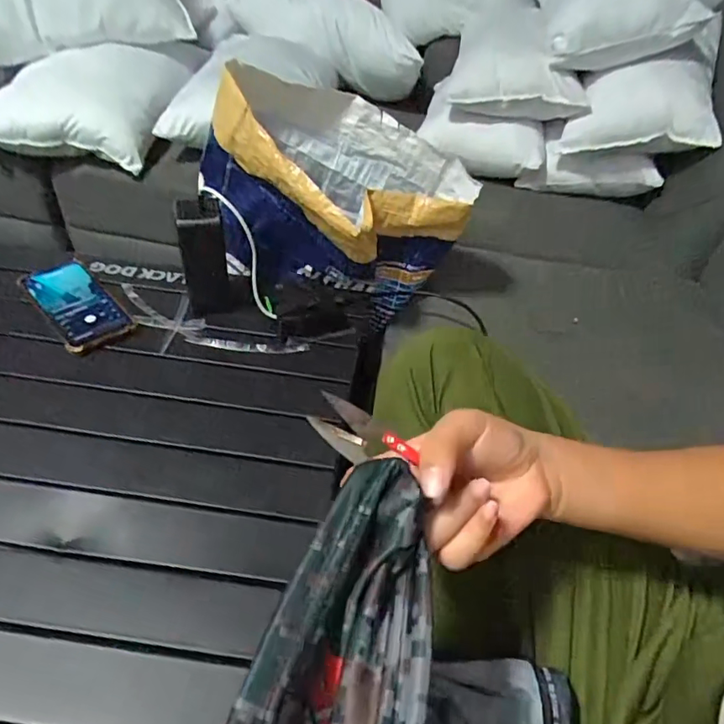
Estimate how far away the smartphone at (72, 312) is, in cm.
63.6
